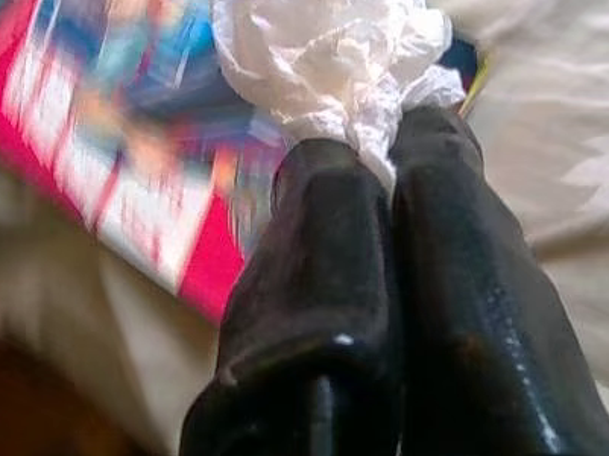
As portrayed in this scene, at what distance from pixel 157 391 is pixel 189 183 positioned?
0.082m

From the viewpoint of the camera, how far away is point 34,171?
268 mm

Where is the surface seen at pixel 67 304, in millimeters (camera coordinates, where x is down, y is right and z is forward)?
(32, -100, 273)

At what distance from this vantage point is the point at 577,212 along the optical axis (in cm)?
21.6

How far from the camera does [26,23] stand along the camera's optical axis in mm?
291

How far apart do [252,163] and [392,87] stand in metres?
0.157

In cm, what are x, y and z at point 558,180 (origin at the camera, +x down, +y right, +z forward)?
(-1.8, 9.5, 22.2)

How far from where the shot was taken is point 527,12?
245 mm

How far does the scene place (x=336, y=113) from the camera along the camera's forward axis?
8.5cm

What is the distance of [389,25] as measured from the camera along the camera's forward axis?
3.66 inches

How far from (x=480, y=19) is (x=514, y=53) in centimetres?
2.2

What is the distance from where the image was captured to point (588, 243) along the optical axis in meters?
0.213

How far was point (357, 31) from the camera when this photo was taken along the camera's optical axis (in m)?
0.091

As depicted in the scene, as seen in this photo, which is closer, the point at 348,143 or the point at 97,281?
the point at 348,143

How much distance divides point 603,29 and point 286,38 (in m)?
0.195

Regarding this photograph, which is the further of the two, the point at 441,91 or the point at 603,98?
the point at 603,98

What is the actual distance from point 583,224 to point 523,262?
6.64 inches

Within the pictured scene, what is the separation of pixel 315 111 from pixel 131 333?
189 mm

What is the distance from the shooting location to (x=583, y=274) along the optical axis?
0.211 metres

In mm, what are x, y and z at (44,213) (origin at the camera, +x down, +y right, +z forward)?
(-7, -109, 270)

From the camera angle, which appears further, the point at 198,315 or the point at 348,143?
the point at 198,315
